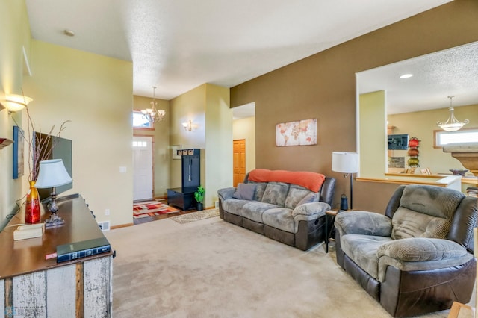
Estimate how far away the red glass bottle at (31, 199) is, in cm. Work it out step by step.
Edge pixels: (33, 180), (32, 224)
True size ~ 34.5 cm
Size in the image = sqrt((33 - 32)**2 + (224 - 180)**2) = 44 px
Focal length ~ 230 px
Distance from the camera = focal length * true size / size in the image = 230 * 34.5 / 44 = 180.3 cm
